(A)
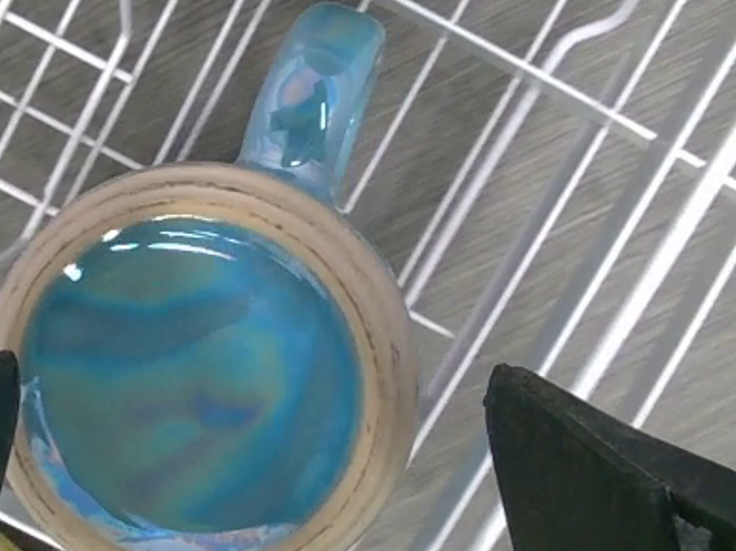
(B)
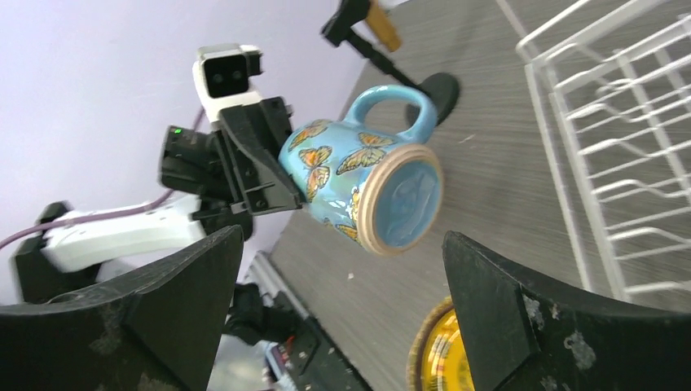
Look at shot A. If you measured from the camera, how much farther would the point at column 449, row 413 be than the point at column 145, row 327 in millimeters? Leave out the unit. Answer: 179
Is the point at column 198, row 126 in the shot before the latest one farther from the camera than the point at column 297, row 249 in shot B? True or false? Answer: false
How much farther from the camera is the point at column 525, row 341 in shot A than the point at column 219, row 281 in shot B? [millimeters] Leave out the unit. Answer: 196
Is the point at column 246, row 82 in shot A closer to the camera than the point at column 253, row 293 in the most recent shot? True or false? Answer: true
